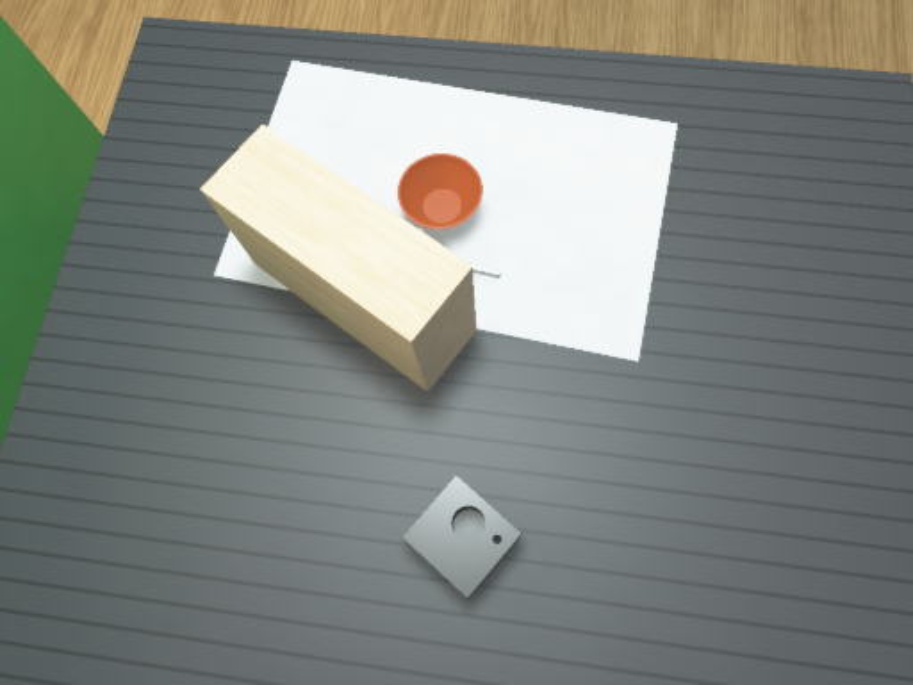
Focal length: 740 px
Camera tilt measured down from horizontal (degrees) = 71
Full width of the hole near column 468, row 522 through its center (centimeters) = 2.7
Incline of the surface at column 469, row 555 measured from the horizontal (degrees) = 0
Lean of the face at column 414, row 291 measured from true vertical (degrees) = 90
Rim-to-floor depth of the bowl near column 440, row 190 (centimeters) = 2.9
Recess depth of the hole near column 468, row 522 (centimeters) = 2.8
